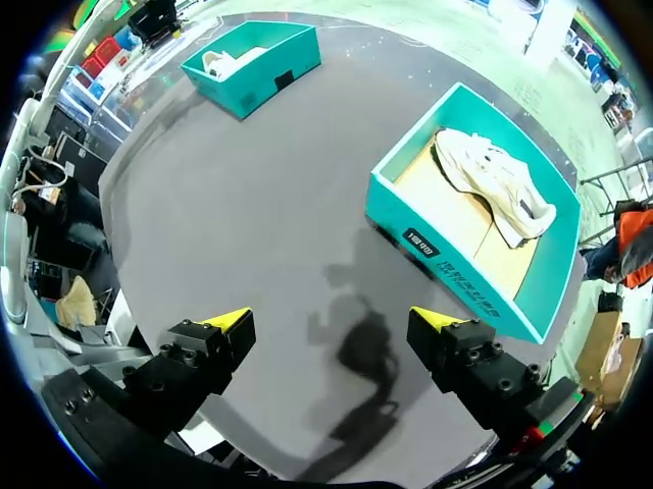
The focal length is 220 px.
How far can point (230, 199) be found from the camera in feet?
1.39

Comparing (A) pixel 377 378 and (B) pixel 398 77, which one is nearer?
(A) pixel 377 378

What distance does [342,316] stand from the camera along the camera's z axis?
0.35m

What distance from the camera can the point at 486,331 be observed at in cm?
6.6

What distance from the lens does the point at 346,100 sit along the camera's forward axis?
1.493ft

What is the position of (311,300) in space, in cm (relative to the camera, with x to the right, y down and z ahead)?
(-3.3, 11.3, 36.0)

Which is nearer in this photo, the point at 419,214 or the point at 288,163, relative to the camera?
the point at 419,214

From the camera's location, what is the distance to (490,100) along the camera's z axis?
0.43 metres

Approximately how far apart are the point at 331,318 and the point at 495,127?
18.88 inches

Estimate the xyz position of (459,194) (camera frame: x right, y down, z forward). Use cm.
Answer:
(25.3, -8.0, 36.8)

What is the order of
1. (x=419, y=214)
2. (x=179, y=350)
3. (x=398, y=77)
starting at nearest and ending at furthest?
(x=179, y=350)
(x=419, y=214)
(x=398, y=77)

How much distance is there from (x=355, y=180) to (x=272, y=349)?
35.3cm

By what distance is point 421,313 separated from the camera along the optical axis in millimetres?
104

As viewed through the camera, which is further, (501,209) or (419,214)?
(501,209)

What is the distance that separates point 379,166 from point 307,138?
9.93 inches

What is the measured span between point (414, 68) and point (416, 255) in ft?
1.83

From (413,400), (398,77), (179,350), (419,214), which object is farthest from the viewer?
(398,77)

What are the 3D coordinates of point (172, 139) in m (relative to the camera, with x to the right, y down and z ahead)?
(-0.503, -0.304, 0.503)

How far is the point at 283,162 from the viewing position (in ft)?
1.41

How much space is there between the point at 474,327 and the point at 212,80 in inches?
23.75

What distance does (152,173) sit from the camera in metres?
0.48

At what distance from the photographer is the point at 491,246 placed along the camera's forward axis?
1.108ft

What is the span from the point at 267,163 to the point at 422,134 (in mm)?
313
